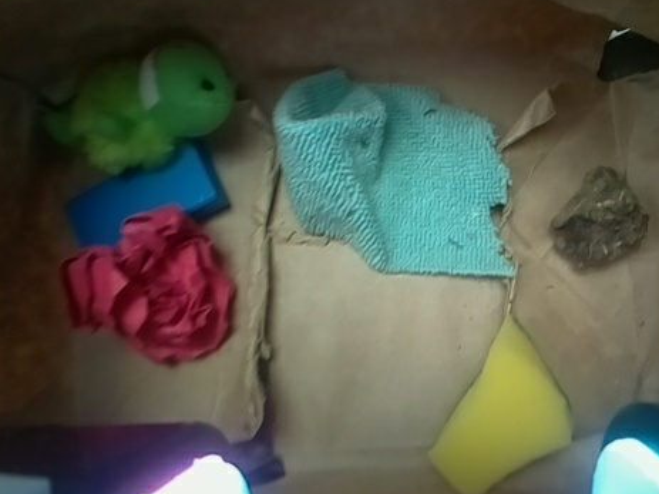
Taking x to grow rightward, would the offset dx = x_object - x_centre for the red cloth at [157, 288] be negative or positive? negative
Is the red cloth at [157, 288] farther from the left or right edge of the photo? right
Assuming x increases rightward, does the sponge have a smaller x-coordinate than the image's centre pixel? no
